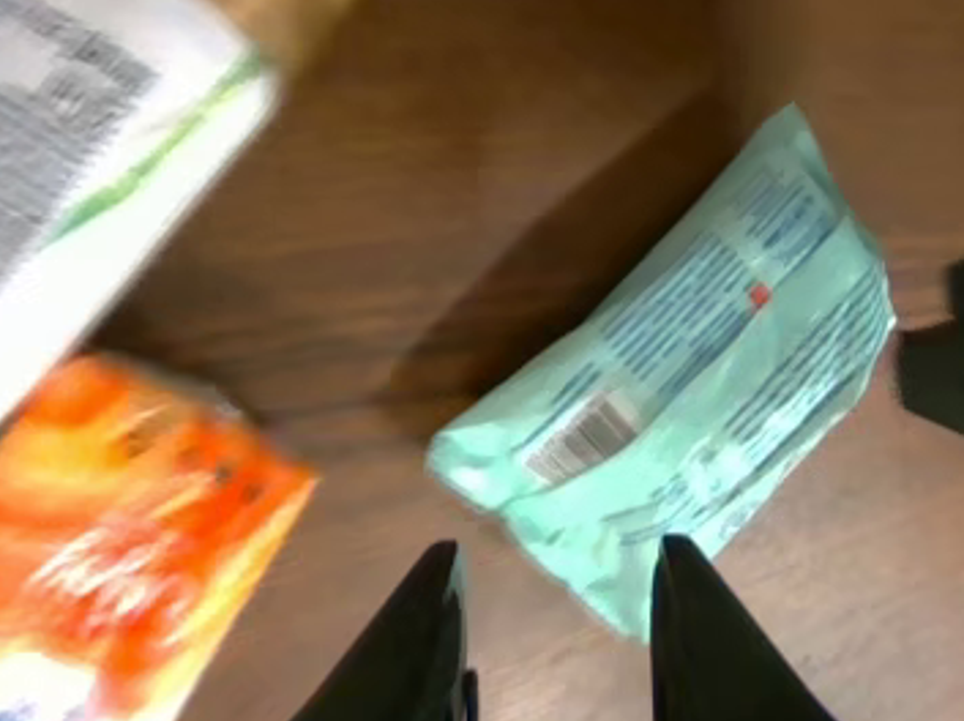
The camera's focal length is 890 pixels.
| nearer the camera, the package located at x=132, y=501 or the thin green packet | package |
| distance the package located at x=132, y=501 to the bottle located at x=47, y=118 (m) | 0.070 |
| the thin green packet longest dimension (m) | 0.122 |
